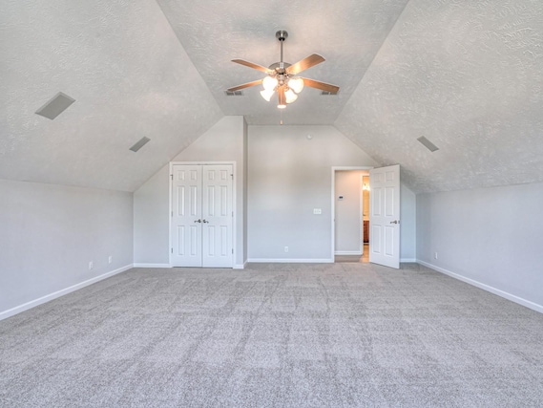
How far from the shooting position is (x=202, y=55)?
10.8 feet

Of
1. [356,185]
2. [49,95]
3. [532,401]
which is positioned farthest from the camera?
[356,185]

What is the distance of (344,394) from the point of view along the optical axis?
1805 millimetres

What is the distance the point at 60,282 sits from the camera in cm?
388

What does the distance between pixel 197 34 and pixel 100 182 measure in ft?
9.53

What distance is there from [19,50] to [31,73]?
0.21 meters

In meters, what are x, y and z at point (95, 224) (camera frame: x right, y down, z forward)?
(-2.87, 0.33, 4.59)

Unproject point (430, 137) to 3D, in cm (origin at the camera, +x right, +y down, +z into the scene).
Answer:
(221, -93, 372)

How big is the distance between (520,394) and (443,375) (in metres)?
0.44

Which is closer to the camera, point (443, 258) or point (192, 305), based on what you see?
point (192, 305)

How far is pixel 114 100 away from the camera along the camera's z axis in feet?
10.3

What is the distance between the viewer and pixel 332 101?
4576mm

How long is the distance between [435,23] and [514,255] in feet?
9.89

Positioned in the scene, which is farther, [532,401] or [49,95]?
[49,95]

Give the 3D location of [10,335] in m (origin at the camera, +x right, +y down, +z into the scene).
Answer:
(-2.48, 1.25, 2.69)

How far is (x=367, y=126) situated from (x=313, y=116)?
3.63ft

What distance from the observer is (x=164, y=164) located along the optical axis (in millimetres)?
5560

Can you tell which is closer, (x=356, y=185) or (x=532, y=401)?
(x=532, y=401)

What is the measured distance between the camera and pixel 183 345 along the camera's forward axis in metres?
2.47

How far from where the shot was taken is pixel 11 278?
320cm

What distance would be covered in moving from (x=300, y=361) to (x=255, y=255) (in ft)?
12.4

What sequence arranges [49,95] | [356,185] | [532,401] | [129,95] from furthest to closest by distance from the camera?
1. [356,185]
2. [129,95]
3. [49,95]
4. [532,401]

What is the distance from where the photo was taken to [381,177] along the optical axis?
558 centimetres
